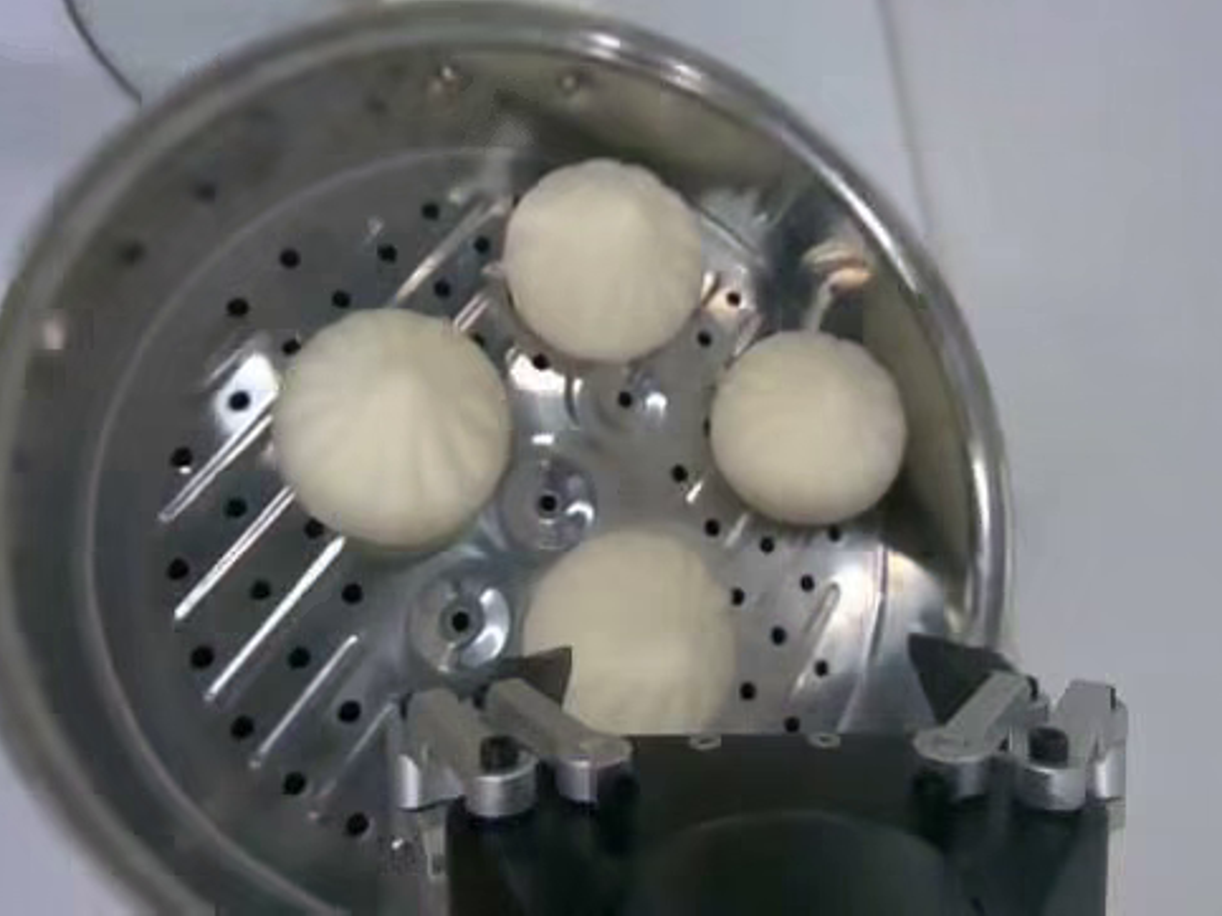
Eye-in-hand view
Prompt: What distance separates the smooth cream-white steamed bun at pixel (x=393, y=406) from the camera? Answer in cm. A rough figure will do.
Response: 24 cm

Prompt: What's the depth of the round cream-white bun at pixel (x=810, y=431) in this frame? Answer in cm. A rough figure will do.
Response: 31 cm

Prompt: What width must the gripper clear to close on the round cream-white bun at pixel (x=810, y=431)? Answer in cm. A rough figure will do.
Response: 7 cm

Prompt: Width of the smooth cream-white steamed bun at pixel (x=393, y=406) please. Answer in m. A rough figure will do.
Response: 0.07 m

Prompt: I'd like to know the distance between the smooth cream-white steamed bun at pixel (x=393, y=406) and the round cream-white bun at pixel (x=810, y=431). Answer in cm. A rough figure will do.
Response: 15 cm

